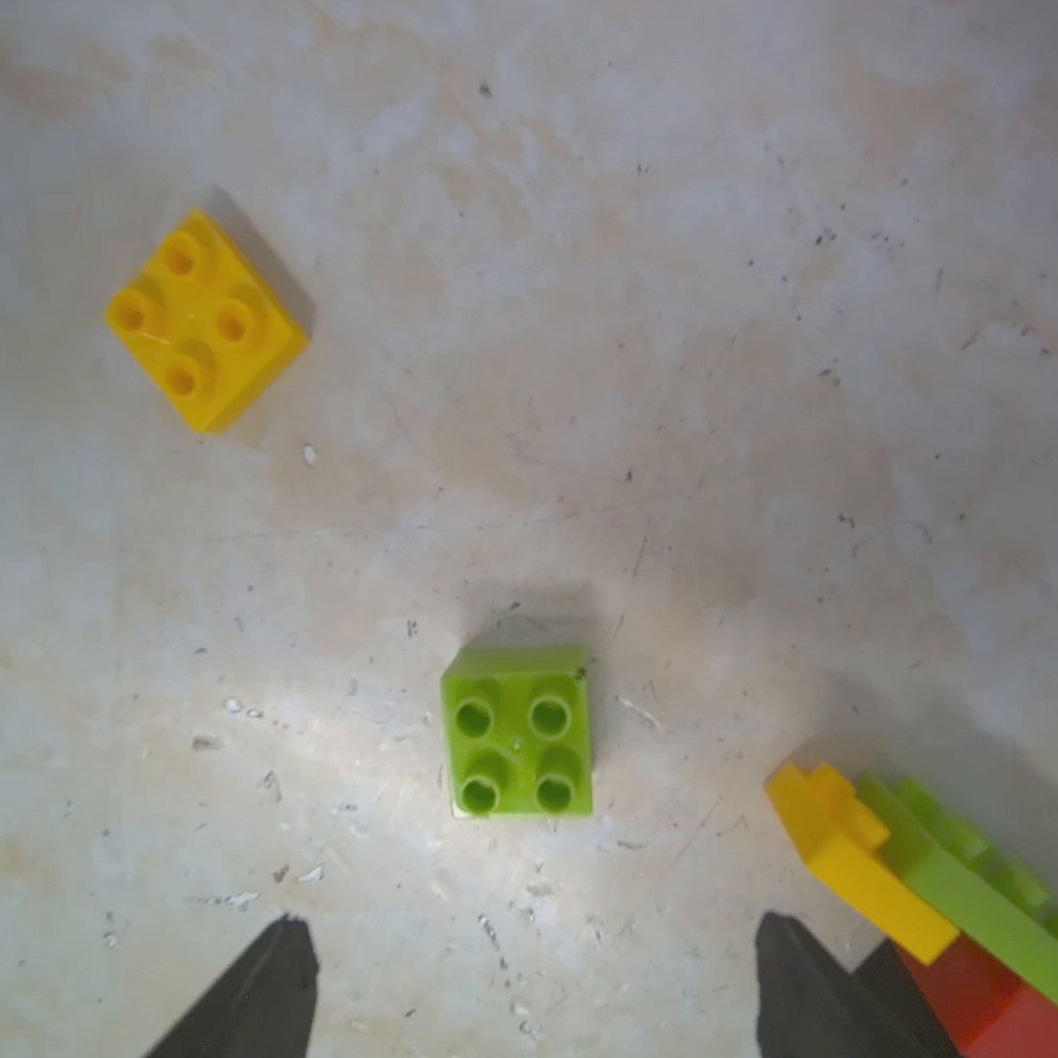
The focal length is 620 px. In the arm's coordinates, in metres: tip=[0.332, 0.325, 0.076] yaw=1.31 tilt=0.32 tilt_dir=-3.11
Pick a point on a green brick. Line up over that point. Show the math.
Green brick: at (510, 692)
Where the gripper would land: (560, 797)
Offset right in the image: about -0.012 m
Offset up in the image: about 0.021 m
Image right, in the arm's axes = (cos(yaw), sin(yaw)) = (cos(1.31), sin(1.31)) = (0.258, 0.966)
Image up, in the arm's axes = (-sin(yaw), cos(yaw)) = (-0.966, 0.258)
Move = offset right * image right + offset up * image up = -0.012 * (0.258, 0.966) + 0.021 * (-0.966, 0.258) = (-0.023, -0.006) m
New position = tip + move = (0.332, 0.325) + (-0.023, -0.006) = (0.309, 0.319) m
Length of the move = sqrt((-0.023)^2 + (-0.006)^2) = 0.024 m
Lined up before the move (within 0.02 m)? 0.024 >= 0.02, so no
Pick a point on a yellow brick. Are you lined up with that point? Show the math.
Yellow brick: at (196, 316)
Where the gripper would land: (560, 797)
Offset right in the image: about -0.082 m
Offset up in the image: about 0.096 m
Image right, in the arm's axes = (cos(yaw), sin(yaw)) = (cos(1.31), sin(1.31)) = (0.258, 0.966)
Image up, in the arm's axes = (-sin(yaw), cos(yaw)) = (-0.966, 0.258)
Move = offset right * image right + offset up * image up = -0.082 * (0.258, 0.966) + 0.096 * (-0.966, 0.258) = (-0.114, -0.054) m
New position = tip + move = (0.332, 0.325) + (-0.114, -0.054) = (0.218, 0.271) m
Length of the move = sqrt((-0.114)^2 + (-0.054)^2) = 0.126 m
Lined up (within 0.02 m)? 0.126 >= 0.02, so no
